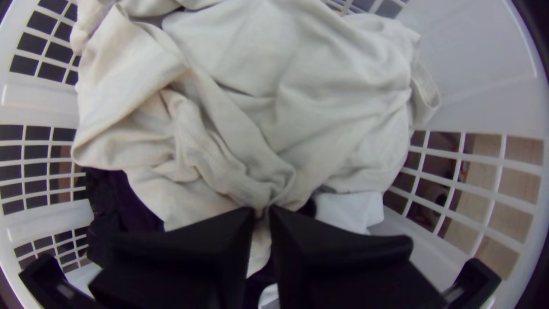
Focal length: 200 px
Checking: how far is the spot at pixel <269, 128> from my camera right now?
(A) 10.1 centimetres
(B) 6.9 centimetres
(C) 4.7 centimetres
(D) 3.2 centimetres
A
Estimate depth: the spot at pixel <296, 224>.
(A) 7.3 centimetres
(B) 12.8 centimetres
A
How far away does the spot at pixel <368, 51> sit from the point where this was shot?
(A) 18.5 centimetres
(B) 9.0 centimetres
B
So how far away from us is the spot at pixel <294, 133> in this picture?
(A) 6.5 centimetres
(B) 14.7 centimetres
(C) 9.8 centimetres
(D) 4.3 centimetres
C
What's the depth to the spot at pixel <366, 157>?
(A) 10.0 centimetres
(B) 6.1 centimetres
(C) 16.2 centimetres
A
